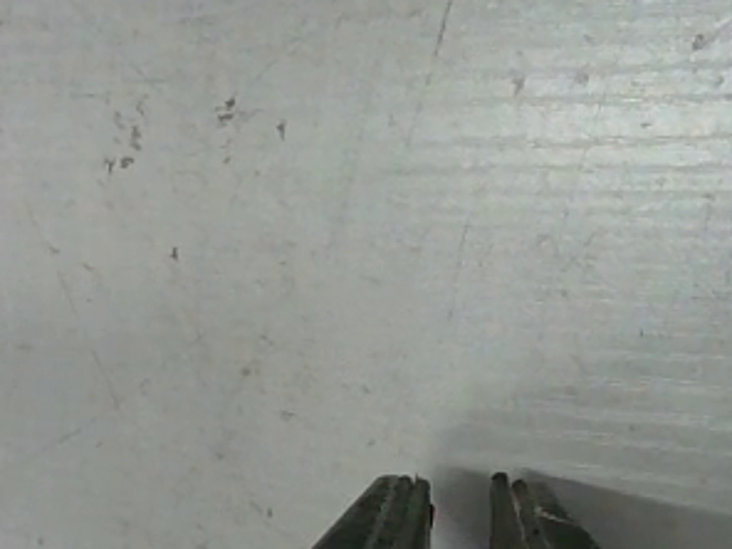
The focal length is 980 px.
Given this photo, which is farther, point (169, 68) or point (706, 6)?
point (169, 68)

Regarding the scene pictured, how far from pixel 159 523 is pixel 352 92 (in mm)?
91

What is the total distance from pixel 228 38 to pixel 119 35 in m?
0.03

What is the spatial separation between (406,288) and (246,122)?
43mm

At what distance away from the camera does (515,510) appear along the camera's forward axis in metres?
0.12

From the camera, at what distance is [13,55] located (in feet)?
0.67

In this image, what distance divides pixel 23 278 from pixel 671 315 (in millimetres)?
135

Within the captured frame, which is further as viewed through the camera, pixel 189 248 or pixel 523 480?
pixel 189 248

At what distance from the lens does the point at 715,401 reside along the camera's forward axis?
13.2cm

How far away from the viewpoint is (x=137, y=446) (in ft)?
0.63

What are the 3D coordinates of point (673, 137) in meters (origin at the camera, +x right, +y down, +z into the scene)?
(0.043, -0.019, 0.134)

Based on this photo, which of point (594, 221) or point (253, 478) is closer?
point (594, 221)

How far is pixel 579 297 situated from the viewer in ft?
0.47

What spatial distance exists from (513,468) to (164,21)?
0.335ft

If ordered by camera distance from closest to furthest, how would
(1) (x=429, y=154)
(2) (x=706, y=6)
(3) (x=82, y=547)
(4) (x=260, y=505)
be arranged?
(2) (x=706, y=6) < (1) (x=429, y=154) < (4) (x=260, y=505) < (3) (x=82, y=547)

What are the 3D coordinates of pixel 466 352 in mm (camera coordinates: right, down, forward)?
(16, 12, 153)

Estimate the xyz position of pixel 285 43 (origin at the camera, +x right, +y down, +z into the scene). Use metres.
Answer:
(-0.013, -0.039, 0.169)

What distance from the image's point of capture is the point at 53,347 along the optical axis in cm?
20.4

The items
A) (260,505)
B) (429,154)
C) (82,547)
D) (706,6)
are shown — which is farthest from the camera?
(82,547)

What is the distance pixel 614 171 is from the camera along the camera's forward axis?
0.455 ft

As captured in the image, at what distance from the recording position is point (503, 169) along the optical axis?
14.8 centimetres

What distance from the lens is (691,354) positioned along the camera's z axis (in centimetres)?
13.3

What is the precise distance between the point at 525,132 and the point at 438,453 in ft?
0.17
